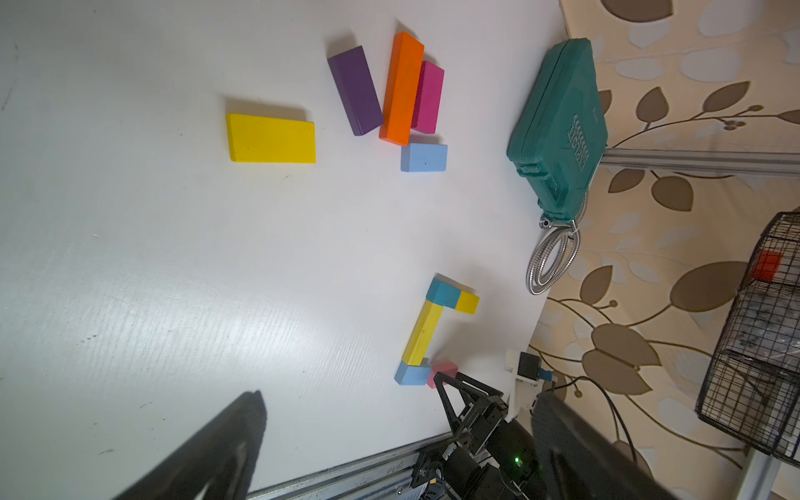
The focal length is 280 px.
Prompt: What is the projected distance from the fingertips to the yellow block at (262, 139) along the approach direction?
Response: 15.0 cm.

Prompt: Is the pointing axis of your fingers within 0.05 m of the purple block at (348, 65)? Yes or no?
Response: No.

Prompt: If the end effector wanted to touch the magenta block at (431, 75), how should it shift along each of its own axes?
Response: Right 3.3 cm, up 10.7 cm and forward 26.5 cm.

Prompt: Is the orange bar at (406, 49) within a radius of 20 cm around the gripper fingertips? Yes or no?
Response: No.

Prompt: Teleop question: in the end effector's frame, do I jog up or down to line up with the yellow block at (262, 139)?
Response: Up.

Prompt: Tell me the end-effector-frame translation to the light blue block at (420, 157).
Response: Right 2.3 cm, up 3.4 cm and forward 24.9 cm.

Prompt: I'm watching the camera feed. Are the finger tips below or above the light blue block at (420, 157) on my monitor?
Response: Below.

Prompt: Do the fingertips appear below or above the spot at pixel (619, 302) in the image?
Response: Below.

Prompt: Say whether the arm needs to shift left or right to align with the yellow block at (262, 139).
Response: Left.

